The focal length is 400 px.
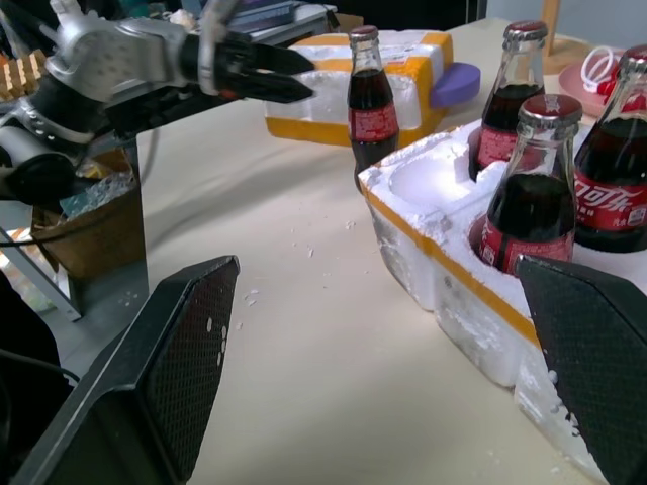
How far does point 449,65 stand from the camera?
0.560 m

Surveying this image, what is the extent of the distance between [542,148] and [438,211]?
0.262 ft

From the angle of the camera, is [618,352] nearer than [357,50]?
Yes

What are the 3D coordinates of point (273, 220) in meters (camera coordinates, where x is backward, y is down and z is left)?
(-0.470, -0.026, 0.052)

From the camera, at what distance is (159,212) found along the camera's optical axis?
0.529 metres

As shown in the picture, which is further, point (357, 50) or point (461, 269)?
point (357, 50)

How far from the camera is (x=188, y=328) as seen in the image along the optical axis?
69mm

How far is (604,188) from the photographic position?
0.785 ft

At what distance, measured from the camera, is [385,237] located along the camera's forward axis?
1.074 feet

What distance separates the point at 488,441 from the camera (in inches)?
10.01

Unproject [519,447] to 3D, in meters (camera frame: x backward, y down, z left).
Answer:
(-0.248, 0.129, -0.126)

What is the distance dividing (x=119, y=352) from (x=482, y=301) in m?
0.209

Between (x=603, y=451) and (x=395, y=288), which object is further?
(x=395, y=288)

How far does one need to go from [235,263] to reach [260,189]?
43.5 centimetres

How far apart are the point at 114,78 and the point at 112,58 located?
0.061ft

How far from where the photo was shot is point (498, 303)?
213 millimetres

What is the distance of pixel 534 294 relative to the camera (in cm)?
9.4
